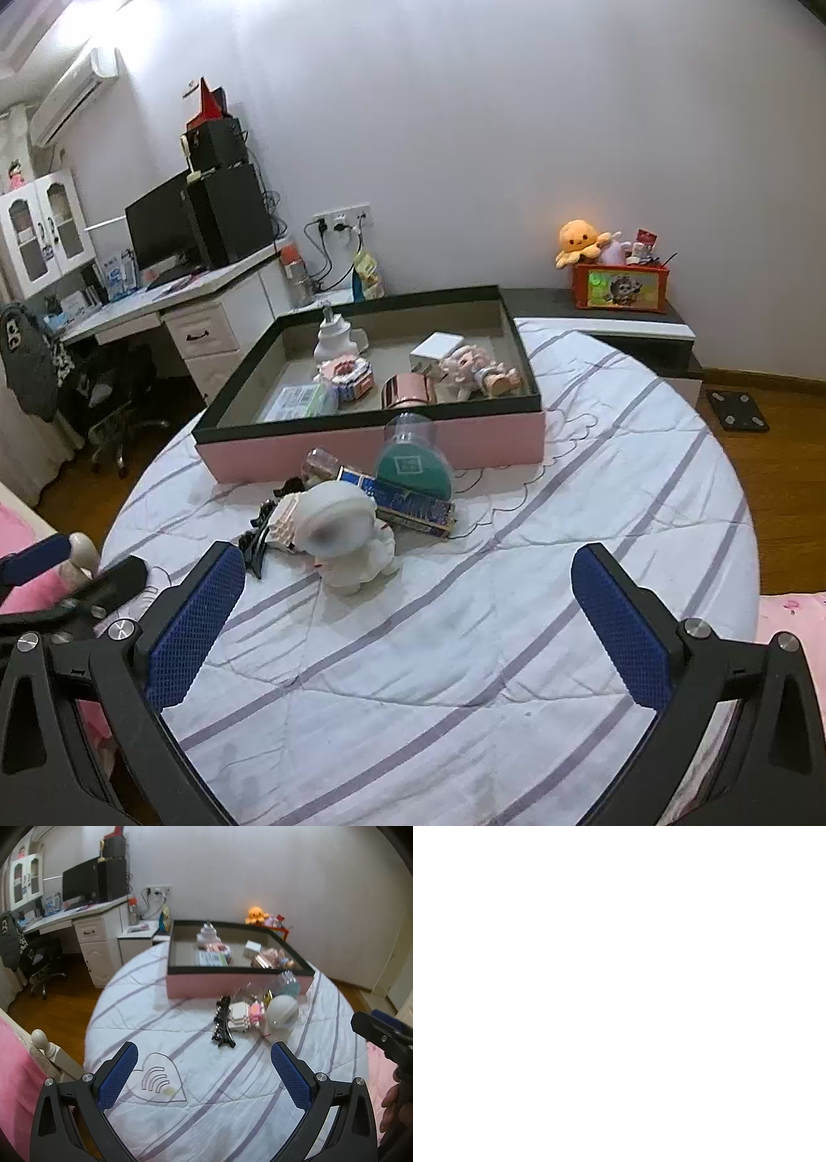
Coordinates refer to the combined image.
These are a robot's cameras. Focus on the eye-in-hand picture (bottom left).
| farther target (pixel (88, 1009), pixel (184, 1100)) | pixel (88, 1009) |
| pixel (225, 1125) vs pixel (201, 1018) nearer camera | pixel (225, 1125) |
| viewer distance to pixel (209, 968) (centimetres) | 23 |
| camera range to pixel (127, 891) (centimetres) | 110 |
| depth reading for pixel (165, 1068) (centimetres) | 16 |
